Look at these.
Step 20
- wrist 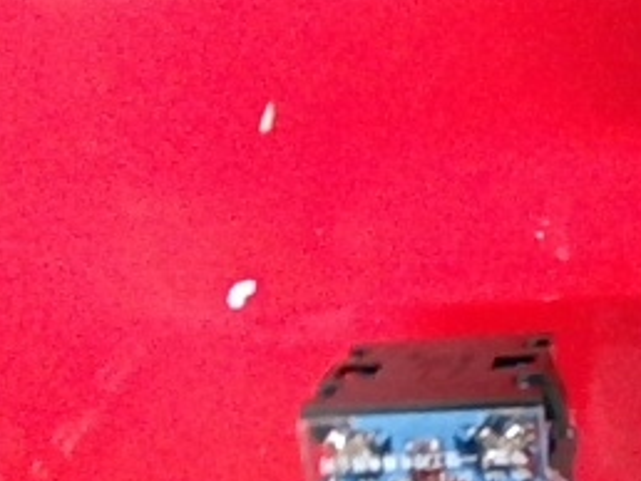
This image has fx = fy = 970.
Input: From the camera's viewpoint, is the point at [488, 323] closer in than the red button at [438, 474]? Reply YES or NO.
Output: NO
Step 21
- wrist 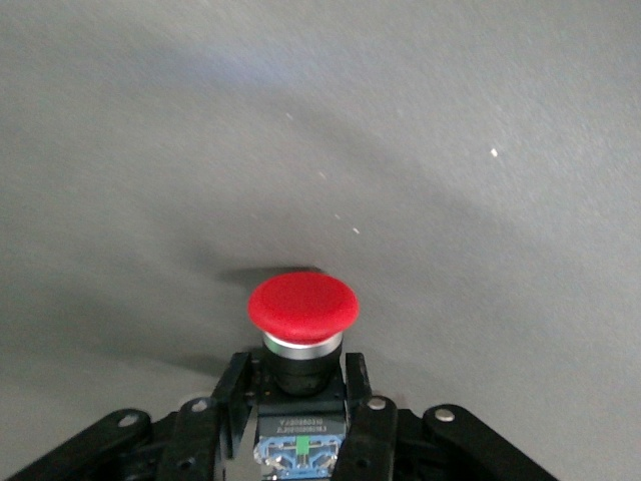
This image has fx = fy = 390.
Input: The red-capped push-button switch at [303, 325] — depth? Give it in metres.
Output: About 0.132m
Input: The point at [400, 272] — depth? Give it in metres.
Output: About 0.159m
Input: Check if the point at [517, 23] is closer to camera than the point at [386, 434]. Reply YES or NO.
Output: NO
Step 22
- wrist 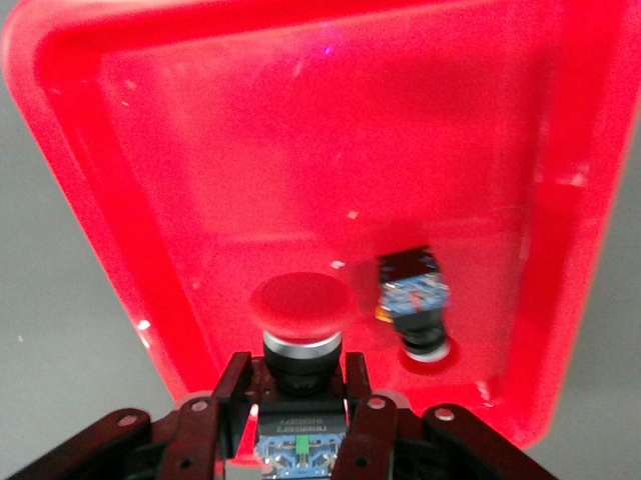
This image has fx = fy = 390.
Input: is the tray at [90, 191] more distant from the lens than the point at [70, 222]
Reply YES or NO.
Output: NO
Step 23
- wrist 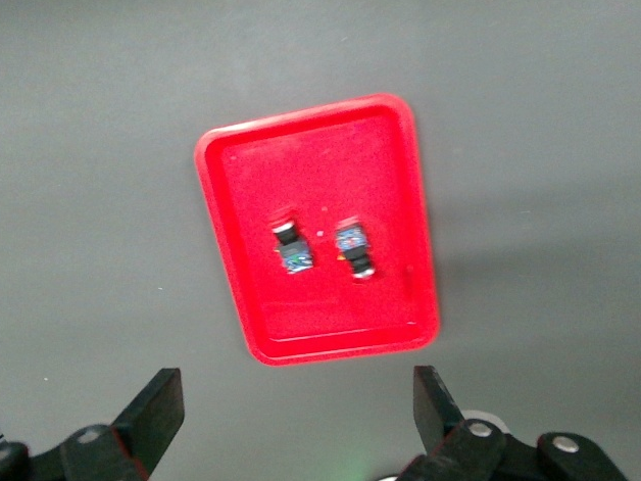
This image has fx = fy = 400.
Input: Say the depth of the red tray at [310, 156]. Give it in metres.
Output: About 0.499m
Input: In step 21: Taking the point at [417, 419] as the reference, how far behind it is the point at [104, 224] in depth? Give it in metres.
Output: About 0.028m
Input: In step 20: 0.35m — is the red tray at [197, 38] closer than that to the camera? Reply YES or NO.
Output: YES
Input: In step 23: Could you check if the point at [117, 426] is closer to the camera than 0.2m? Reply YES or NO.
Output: YES
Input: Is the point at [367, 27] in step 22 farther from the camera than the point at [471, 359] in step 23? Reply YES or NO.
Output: NO
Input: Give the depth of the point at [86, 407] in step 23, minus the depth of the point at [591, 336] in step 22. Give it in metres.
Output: 0.387m
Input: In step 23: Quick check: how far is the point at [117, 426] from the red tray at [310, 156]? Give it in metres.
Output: About 0.419m
